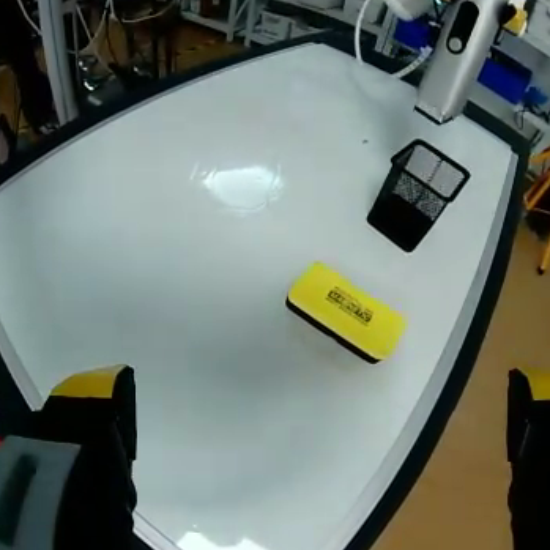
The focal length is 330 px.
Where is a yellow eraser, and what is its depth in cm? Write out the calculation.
Location: (322, 297)
Edges: (297, 280), (396, 346)
Span in pixels = √((396 − 297)² + (346 − 280)²) = 119 px
Physical span ≈ 10.9 cm
Distance from the camera = focal length × physical span ÷ span in pixels = 330 × 10.9 ÷ 119 = 30.2 cm
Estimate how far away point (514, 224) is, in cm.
48.3
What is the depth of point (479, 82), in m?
1.627
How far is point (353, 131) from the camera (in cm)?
53.1
